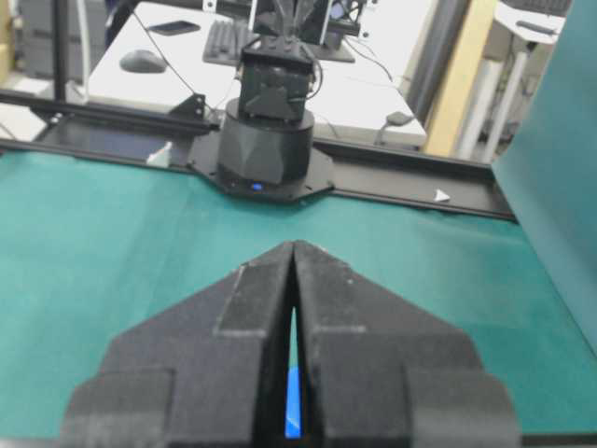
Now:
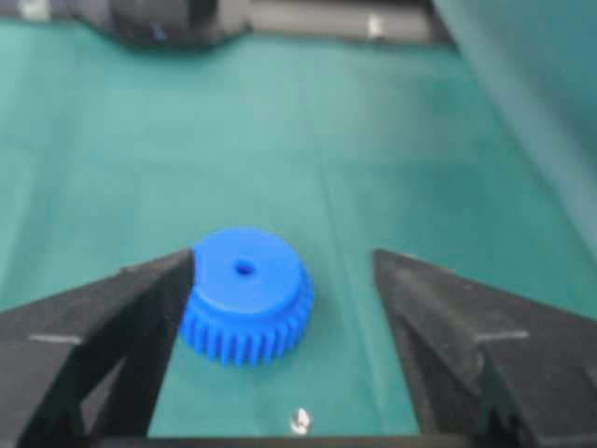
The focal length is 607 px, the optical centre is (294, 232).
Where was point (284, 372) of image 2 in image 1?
out of view
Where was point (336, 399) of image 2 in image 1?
out of view
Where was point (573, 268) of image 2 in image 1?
out of view
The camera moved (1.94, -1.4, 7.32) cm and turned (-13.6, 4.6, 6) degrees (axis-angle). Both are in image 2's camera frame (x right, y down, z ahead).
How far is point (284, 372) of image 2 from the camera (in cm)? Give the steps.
Match in image 1: out of view, so can't triangulate
Estimated depth ≈ 36.0 cm
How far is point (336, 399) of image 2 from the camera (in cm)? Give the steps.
Match in image 1: out of view, so can't triangulate
Estimated depth ≈ 34.9 cm
